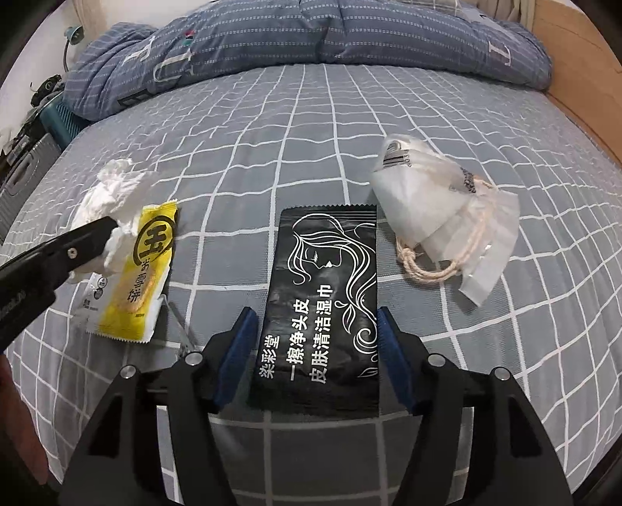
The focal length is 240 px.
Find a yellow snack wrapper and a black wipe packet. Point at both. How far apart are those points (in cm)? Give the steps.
Yellow snack wrapper: at (121, 304), depth ≈ 11.3 cm
Black wipe packet: at (316, 364), depth ≈ 10.1 cm
Gap in the image plane ≈ 12.6 cm
Depth gap = 11.3 - 10.1 = 1.2 cm
Total distance = sqrt(gap in the image plane^2 + depth gap^2) = sqrt(12.6^2 + 1.2^2) = 12.7 cm
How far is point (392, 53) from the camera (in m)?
0.426
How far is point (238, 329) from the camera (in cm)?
9.5
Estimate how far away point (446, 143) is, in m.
0.206
